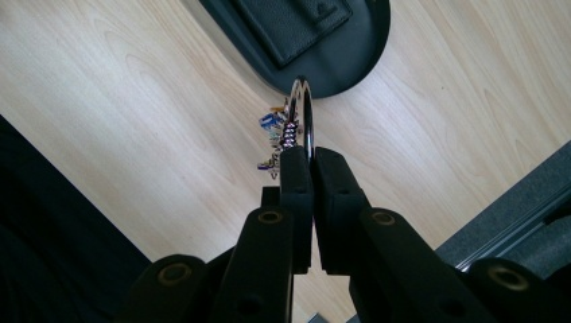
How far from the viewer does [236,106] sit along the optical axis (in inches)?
12.49

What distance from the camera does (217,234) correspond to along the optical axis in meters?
0.338

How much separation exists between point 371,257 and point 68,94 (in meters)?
0.351

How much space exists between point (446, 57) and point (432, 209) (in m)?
0.179

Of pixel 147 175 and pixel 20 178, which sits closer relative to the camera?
pixel 147 175

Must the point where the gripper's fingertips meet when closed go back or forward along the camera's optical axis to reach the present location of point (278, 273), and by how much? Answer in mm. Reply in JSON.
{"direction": "back", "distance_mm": 57}

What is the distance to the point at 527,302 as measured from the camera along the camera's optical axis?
0.050 meters

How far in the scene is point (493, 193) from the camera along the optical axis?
0.360 metres

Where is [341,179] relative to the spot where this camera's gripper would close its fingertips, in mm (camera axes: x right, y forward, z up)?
(8, -24, 3)

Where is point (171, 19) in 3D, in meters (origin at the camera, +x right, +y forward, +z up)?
(-0.115, 0.298, 0.147)

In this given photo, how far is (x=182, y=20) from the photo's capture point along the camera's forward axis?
299 millimetres

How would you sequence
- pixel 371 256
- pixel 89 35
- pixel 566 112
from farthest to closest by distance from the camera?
pixel 566 112
pixel 89 35
pixel 371 256

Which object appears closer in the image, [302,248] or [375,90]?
[302,248]

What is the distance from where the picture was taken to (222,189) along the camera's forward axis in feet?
1.083

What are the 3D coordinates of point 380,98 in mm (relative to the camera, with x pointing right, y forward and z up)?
(109, 330, 72)

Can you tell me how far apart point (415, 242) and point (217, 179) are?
283 millimetres

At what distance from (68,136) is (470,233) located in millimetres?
1283

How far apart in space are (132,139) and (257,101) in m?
0.141

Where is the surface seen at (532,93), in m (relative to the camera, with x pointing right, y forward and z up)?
(0.296, 0.345, 0.082)

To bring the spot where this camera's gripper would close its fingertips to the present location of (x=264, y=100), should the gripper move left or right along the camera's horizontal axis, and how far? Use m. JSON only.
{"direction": "left", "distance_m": 0.030}

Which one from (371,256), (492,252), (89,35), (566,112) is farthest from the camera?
(492,252)

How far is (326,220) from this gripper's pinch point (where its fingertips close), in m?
0.032

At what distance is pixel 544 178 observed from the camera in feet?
3.591

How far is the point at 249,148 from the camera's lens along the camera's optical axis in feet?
1.068

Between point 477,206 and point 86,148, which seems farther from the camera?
point 477,206

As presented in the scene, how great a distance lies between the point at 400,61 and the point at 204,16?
217 millimetres

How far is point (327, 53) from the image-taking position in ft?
1.028
